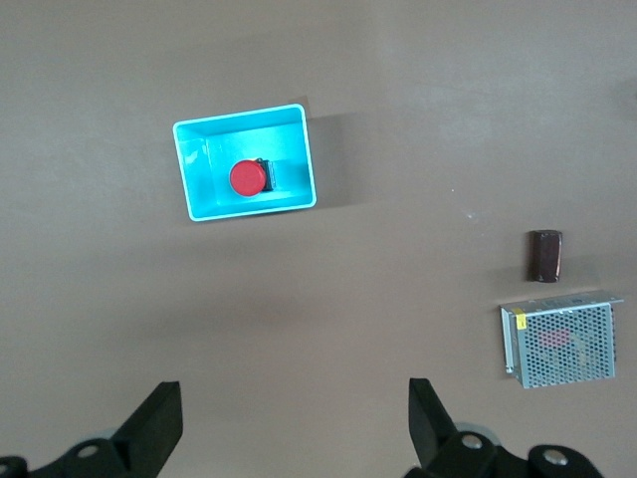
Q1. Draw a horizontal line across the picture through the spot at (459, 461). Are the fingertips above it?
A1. Yes

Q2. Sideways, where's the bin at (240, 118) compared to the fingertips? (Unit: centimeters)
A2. Left: 8.0 cm

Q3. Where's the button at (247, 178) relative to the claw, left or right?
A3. Left

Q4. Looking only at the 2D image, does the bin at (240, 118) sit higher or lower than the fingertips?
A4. Higher

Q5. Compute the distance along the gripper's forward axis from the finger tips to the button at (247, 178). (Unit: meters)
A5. About 0.266 m

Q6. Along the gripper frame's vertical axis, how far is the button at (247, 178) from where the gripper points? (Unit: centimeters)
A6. Up: 10.9 cm

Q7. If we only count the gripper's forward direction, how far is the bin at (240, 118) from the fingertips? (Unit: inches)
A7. About 10.9 in

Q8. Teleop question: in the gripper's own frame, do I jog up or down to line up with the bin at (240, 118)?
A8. Up

